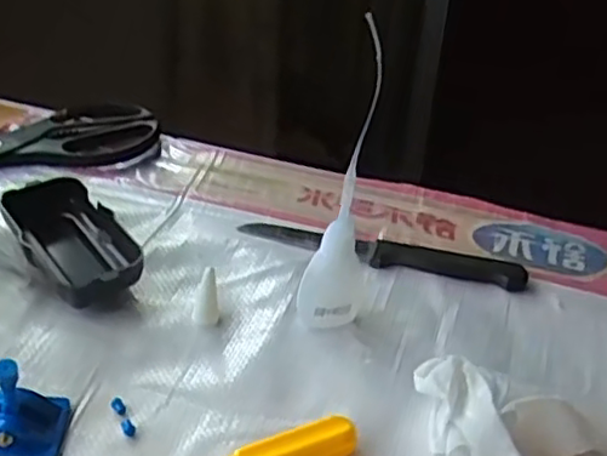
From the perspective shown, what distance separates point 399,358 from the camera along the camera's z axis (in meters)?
0.399

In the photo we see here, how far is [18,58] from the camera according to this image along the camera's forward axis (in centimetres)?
184.3

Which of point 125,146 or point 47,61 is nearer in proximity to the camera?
point 125,146

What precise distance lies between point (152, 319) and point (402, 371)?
0.142m

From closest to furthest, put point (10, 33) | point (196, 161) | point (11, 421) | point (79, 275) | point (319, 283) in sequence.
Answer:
1. point (11, 421)
2. point (319, 283)
3. point (79, 275)
4. point (196, 161)
5. point (10, 33)

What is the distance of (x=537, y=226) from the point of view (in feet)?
1.696

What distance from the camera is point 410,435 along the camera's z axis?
0.354 m

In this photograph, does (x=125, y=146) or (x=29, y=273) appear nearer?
(x=29, y=273)

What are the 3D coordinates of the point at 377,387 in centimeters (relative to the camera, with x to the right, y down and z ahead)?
(3.8, 8.1, 38.2)

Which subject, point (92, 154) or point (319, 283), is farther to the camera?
point (92, 154)

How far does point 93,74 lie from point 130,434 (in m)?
1.749

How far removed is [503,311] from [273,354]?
0.460 ft

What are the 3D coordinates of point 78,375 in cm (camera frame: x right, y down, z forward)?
(-11.3, 7.4, 37.5)

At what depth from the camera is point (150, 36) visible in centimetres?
185.9

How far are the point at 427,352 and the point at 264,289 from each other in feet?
0.334

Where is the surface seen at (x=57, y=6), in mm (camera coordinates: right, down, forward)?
(-589, -529, 1787)

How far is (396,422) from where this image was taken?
362 millimetres

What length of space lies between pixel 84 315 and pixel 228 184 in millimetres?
162

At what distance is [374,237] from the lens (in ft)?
1.613

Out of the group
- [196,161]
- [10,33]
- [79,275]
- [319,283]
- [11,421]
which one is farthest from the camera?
[10,33]

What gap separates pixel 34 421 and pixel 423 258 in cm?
24.2

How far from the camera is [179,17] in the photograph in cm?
179.2

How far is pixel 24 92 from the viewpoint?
1940mm
